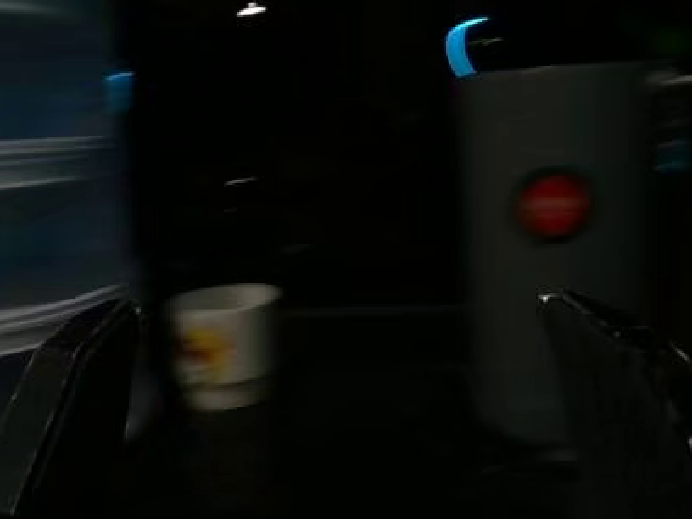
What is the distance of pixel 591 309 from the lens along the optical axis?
98 mm

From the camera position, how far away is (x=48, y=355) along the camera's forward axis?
8.1 cm

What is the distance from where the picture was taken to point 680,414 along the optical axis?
7.6 centimetres

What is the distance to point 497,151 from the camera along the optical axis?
1.439 ft

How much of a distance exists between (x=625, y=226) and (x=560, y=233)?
41 millimetres

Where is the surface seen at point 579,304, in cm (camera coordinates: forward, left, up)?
(10.1, -3.3, -0.6)

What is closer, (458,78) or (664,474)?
(664,474)

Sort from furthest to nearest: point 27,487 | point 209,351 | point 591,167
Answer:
point 209,351 > point 591,167 > point 27,487

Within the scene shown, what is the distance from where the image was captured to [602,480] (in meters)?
0.089

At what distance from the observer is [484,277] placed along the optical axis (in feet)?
1.546

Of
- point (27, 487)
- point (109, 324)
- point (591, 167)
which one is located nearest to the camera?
point (27, 487)

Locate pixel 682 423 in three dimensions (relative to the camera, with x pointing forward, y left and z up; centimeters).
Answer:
(7.5, -3.5, -1.7)

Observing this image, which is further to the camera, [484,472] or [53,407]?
[484,472]

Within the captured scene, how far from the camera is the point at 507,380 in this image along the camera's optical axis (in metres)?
0.475

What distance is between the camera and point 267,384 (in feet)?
1.838

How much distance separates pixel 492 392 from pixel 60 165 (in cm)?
32.8

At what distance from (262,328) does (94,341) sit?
0.462 meters

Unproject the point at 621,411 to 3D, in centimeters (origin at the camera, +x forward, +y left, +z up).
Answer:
(8.6, -3.3, -1.8)

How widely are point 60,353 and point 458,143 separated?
0.422 metres

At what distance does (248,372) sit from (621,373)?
1.552 ft

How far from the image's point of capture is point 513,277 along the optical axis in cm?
45.4

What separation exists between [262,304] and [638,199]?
27.7 centimetres

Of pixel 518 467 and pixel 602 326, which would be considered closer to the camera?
pixel 602 326
